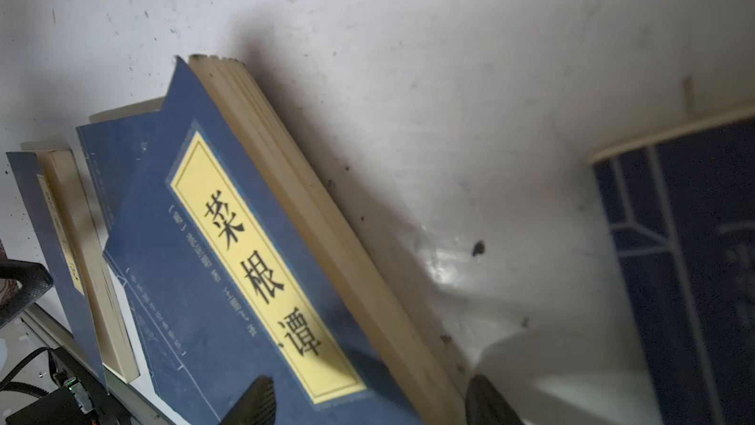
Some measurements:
> In the camera view, does sliding the yellow label at (x=204, y=188) toward the book at (x=716, y=190) mean moving it right or left?
right
> Would a camera move just long enough to touch the book at (x=716, y=190) be too short to touch the yellow label at (x=204, y=188)?
yes
> If pixel size alone were used to judge real size, would that method overestimate or underestimate the book at (x=716, y=190) relative to the yellow label at (x=204, y=188)?
overestimate
